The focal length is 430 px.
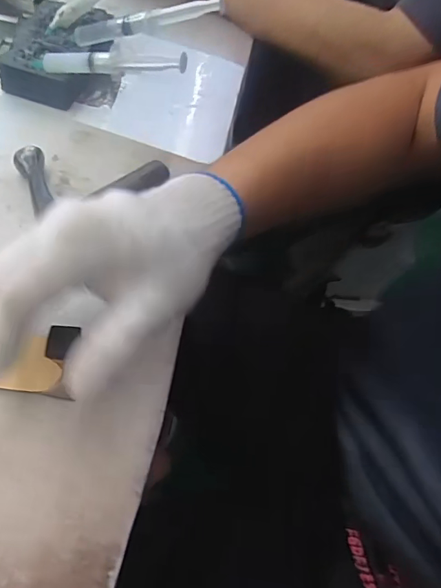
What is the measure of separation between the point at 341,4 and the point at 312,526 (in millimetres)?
581

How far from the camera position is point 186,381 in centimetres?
53.6

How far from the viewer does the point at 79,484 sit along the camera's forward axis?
266 mm

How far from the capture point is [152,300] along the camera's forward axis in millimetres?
226

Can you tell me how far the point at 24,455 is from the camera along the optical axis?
26.2 cm

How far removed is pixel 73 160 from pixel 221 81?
0.203 m

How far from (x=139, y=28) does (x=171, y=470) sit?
1.519 feet

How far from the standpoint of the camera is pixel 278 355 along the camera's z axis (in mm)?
551

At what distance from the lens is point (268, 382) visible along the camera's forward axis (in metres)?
0.550

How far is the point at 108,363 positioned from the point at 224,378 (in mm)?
345

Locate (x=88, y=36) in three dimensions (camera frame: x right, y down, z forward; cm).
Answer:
(-14.0, -25.8, 43.1)

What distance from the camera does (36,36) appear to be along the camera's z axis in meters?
0.434

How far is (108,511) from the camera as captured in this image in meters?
0.264

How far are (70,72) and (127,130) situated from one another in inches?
3.00

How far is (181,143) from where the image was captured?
0.456 meters

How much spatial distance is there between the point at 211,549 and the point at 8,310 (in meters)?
0.381

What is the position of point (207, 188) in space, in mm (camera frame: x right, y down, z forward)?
(-13, -62, 271)

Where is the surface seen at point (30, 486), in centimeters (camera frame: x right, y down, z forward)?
(-12.6, 12.8, 25.5)
